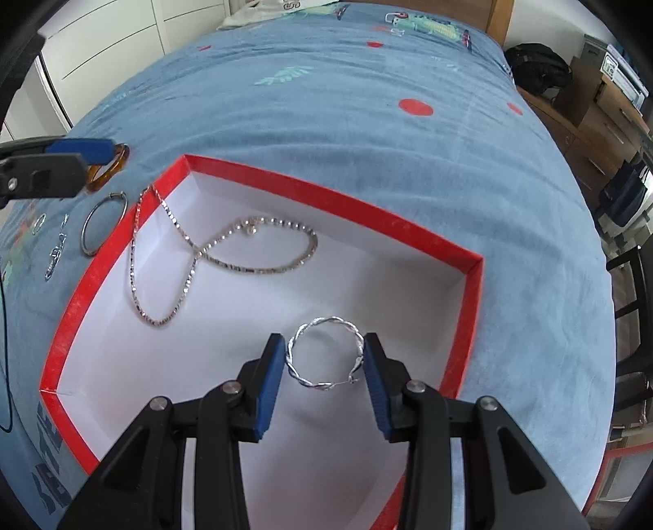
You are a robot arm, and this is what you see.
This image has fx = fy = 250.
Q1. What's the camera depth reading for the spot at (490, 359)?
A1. Somewhere near 113 mm.

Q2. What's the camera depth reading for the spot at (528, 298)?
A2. Somewhere near 127 mm.

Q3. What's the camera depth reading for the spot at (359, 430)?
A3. Somewhere near 107 mm.

